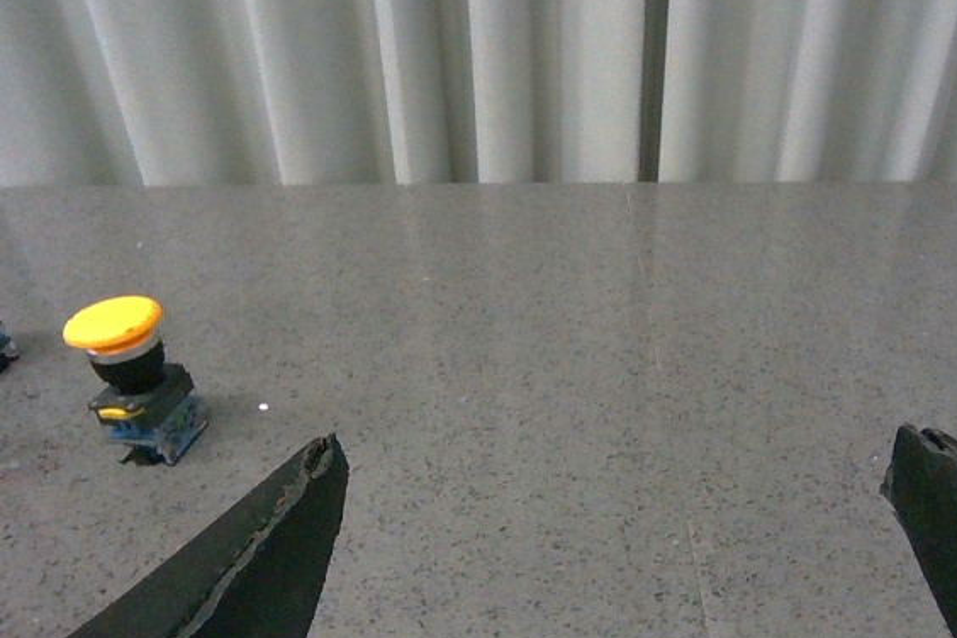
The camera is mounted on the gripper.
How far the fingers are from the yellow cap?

27.6 centimetres

